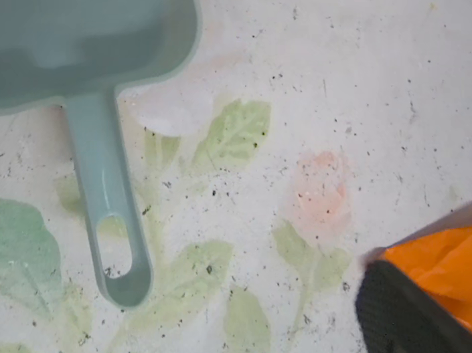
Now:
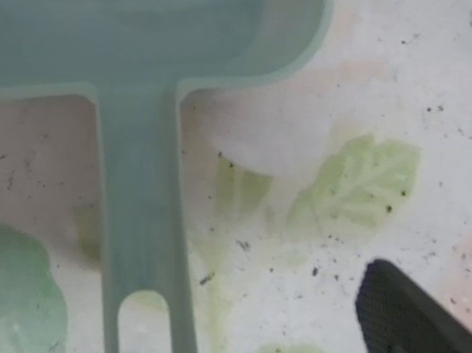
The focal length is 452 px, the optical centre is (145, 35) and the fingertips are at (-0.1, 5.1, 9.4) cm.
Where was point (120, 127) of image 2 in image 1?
[82, 121]
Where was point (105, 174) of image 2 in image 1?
[78, 151]
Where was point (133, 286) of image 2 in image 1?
[103, 214]
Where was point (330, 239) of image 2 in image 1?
[221, 170]
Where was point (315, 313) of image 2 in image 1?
[216, 219]
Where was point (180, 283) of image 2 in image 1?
[131, 215]
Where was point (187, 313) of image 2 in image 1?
[138, 232]
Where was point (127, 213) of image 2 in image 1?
[94, 172]
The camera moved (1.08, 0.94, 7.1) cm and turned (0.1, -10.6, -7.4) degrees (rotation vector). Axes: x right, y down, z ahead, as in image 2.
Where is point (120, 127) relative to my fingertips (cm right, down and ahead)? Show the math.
Match in image 1: (82, 121)
Lens distortion: small
Corrected for the turn = (82, 121) rotated by (-0.1, 10.6, 7.4) degrees = (155, 118)
Disparity in x = 155 − 120 = 35 px
Pixels from centre = 155 − 145 = 10 px
Depth = (focal length × move right − pixels from centre × move ahead) / disparity = (452 × 1.08 − 10 × 7.1) / 35 = (488.16 − 71) / 35 = 417.16 / 35 = 11.9 cm
Right of the camera = (x − centre x) × depth / focal length = (120 − 145) × 11.9 / 452 = -0.7 cm
Down from the camera = (y − centre y) × depth / focal length = (127 − 35) × 11.9 / 452 = 2.4 cm
From the fingertips = (right, down, depth) − fingertips = (-0.7, 2.4, 11.9) − (-0.1, 5.1, 9.4) = (-0.6, -2.7, 2.5) cm
Between the fingers? no
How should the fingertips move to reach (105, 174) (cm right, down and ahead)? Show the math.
Match in image 1: (78, 151)
Lens distortion: small
Corrected for the turn = (78, 151) rotated by (-0.1, 10.6, 7.4) degrees = (148, 146)
Disparity in x = 148 − 105 = 43 px
Pixels from centre = 148 − 145 = 3 px
Depth = (focal length × move right − pixels from centre × move ahead) / disparity = (452 × 1.08 − 3 × 7.1) / 43 = (488.16 − 21.3) / 43 = 466.86 / 43 = 10.9 cm
Right of the camera ≈ -1.0 cm
Down from the camera ≈ 3.1 cm
From the fingertips = (right, down, depth) − fingertips = (-1.0, 3.1, 10.9) − (-0.1, 5.1, 9.4) = (-0.9, -2.0, 1.5) cm
Between the fingers? no
